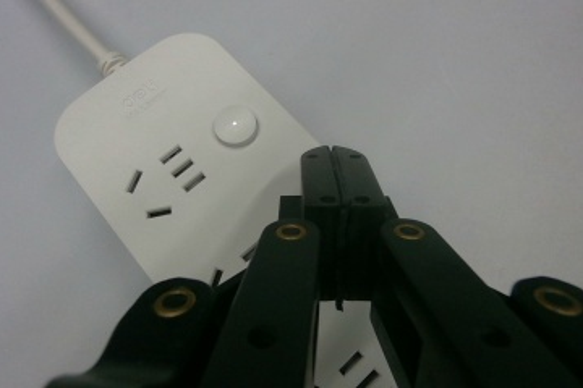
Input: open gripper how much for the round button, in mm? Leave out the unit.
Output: 15
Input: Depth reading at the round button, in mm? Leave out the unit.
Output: 115
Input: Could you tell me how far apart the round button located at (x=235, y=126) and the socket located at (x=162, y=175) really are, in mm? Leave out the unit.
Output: 28
